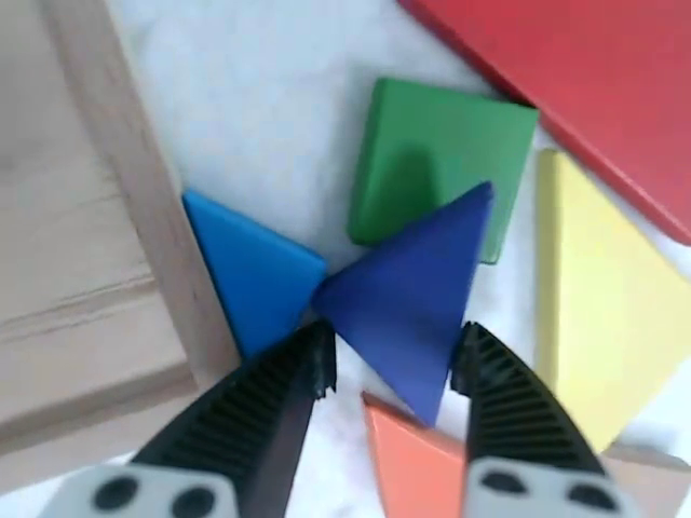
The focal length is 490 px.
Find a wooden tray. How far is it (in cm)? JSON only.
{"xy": [141, 216], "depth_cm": 10.1}
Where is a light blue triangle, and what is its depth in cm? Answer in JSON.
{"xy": [254, 271], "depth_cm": 10.8}
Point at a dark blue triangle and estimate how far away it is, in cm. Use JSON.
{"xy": [410, 292], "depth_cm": 10.3}
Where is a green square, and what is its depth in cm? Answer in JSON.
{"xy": [432, 151], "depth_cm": 10.7}
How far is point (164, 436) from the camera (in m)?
0.09
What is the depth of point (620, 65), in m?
0.11
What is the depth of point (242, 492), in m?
0.08
